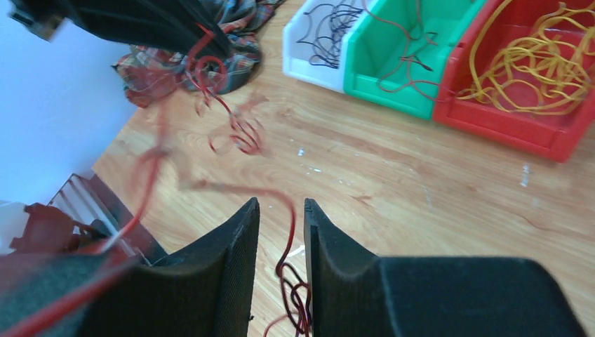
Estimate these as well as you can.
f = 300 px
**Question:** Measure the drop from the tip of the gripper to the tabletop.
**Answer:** 20.1 cm

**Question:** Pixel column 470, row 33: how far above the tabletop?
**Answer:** 7.9 cm

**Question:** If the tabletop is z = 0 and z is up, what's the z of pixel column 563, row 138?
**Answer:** 4.4 cm

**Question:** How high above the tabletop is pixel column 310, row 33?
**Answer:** 4.5 cm

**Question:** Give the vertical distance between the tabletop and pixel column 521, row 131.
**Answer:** 3.9 cm

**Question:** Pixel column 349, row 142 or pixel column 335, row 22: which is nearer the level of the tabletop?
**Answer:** pixel column 349, row 142

